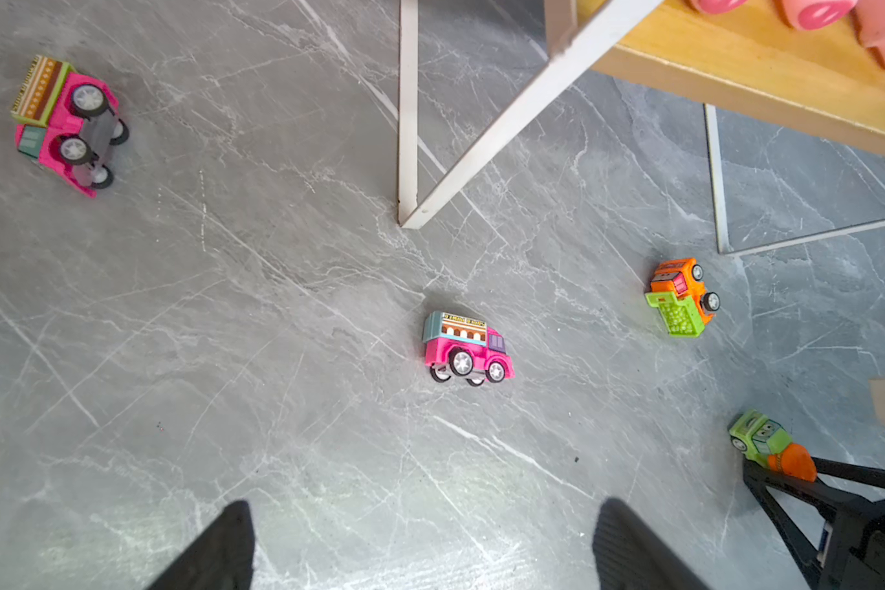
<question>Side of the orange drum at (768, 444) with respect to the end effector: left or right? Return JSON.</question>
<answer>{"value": "right"}</answer>
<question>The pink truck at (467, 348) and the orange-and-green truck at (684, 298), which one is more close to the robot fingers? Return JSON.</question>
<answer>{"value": "pink truck"}</answer>
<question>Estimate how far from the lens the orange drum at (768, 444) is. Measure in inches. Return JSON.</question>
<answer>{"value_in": 13}</answer>
